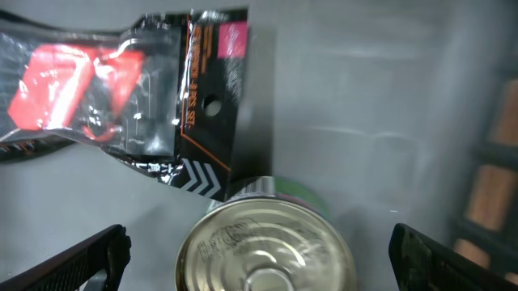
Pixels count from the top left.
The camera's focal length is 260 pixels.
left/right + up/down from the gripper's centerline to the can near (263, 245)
Move 0.1 inches to the right and 0.6 inches down.

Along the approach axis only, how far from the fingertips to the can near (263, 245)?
That'd be 0.5 inches.

